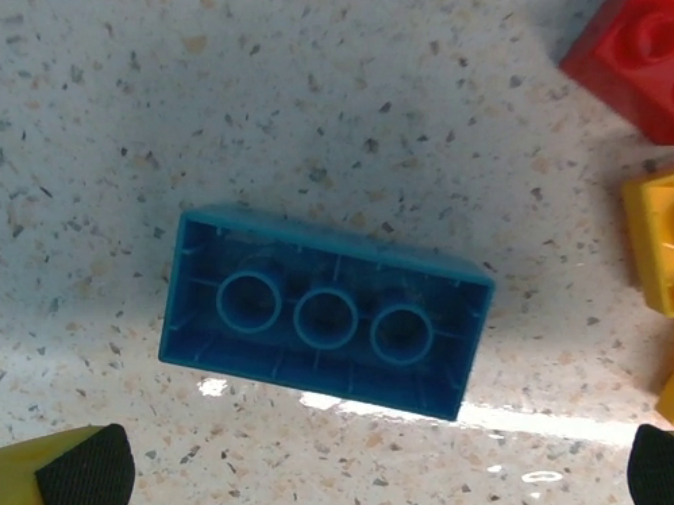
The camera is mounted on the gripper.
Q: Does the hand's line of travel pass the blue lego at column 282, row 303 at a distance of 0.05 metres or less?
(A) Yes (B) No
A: A
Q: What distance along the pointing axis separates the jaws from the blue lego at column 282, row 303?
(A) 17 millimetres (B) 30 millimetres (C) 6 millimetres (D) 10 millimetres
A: B
